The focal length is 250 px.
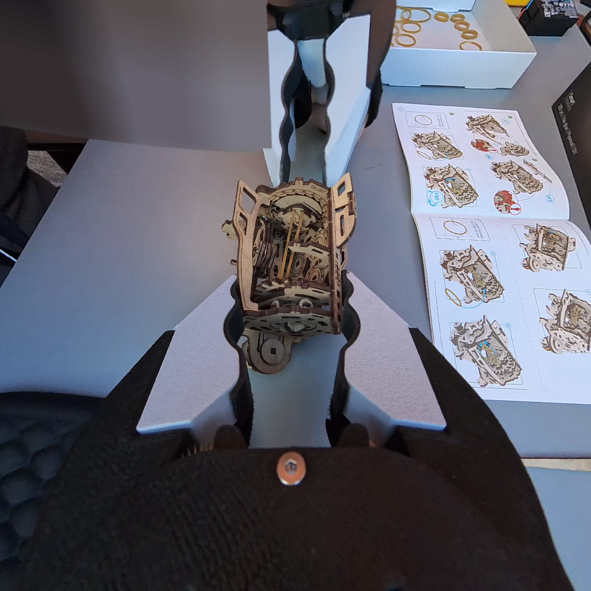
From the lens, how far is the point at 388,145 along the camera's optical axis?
0.252 m

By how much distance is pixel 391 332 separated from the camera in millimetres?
90

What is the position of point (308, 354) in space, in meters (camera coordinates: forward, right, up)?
(0.172, 0.009, -0.041)

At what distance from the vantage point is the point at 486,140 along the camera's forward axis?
257 mm

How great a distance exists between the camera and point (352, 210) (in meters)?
0.130

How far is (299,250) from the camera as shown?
0.123 meters

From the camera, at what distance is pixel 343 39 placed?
0.476 feet

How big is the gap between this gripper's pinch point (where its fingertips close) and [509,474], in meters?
0.122

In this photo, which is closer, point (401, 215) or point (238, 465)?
point (238, 465)

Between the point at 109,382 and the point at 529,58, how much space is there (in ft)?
1.623

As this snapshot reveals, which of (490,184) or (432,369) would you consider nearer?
(432,369)

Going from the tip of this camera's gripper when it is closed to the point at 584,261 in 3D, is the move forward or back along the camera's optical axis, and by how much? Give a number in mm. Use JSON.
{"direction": "forward", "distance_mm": 47}

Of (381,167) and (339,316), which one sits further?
(381,167)

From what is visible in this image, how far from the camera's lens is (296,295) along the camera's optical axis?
118mm

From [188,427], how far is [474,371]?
186mm

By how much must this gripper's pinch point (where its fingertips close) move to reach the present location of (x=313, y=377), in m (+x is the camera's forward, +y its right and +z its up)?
(0.013, 0.013, -0.068)

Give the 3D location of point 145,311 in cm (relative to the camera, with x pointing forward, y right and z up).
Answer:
(17.9, -10.8, -1.2)

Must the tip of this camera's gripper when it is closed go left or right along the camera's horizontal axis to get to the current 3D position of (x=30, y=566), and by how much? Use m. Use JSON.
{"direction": "left", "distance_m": 0.043}

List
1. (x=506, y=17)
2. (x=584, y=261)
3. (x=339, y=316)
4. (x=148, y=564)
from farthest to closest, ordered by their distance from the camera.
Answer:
1. (x=506, y=17)
2. (x=584, y=261)
3. (x=339, y=316)
4. (x=148, y=564)

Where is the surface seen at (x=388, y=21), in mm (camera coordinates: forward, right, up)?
(139, 52, 154)

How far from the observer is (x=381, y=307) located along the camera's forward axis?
0.103 m

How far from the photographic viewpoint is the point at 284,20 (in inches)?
5.98

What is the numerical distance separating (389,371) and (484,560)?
41 millimetres

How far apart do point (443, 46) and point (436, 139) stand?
185 mm

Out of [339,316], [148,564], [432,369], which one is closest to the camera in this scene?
[148,564]

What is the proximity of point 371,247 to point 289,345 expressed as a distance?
112mm

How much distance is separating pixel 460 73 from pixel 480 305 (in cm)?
27.5
